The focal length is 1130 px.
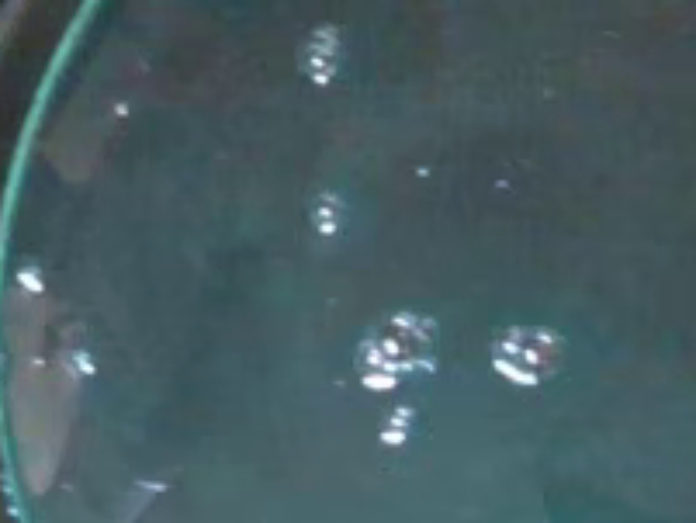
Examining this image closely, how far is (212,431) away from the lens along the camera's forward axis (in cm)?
31.6

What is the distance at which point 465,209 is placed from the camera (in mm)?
301

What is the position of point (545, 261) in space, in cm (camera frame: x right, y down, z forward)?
(4.9, 0.0, 29.3)

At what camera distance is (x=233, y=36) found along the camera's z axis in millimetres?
330

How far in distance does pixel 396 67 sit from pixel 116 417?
0.13m

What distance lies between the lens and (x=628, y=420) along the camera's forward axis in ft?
0.92

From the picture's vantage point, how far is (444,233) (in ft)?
0.99

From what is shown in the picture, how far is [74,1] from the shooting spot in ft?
1.14

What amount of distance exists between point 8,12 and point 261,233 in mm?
110

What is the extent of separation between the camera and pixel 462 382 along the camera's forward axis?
29.5 centimetres

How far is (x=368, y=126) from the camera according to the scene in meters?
0.31

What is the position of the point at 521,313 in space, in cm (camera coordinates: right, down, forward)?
(4.3, 1.3, 29.3)

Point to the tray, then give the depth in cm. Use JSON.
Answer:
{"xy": [659, 126], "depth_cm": 28.8}

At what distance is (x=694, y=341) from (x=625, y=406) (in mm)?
22

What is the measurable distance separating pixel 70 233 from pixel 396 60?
113 millimetres
